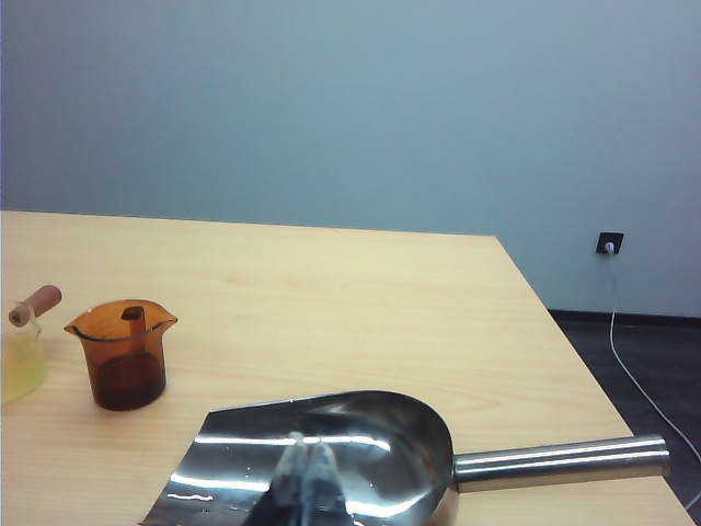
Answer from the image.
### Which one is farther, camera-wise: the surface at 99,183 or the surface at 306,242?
The surface at 99,183.

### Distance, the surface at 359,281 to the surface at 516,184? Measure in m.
0.753 m.

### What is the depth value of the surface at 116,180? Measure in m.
1.070 m.

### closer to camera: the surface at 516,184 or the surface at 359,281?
The surface at 359,281.

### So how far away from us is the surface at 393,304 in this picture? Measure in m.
0.416 m.

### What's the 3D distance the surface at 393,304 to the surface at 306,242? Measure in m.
0.132 m.

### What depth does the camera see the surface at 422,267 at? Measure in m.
0.473 m.

